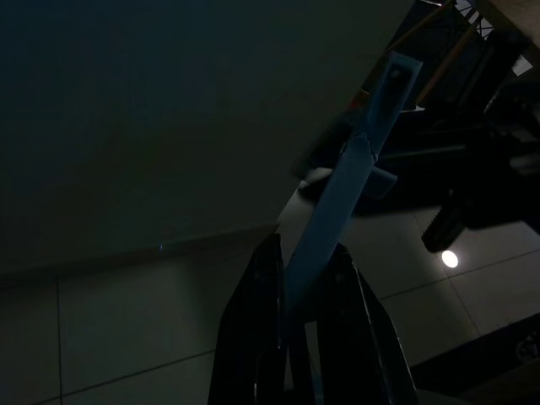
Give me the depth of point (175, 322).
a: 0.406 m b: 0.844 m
b

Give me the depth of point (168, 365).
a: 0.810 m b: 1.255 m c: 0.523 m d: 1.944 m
a

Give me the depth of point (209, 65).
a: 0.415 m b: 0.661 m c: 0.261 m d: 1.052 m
a

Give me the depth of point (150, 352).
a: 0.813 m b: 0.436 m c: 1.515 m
a

